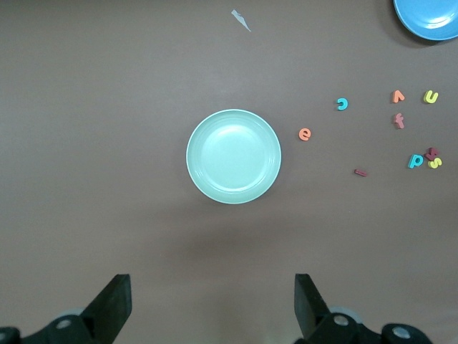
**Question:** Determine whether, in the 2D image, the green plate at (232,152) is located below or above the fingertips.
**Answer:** above

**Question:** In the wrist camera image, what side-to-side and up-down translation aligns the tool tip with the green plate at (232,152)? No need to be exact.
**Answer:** right 0.01 m and up 0.07 m

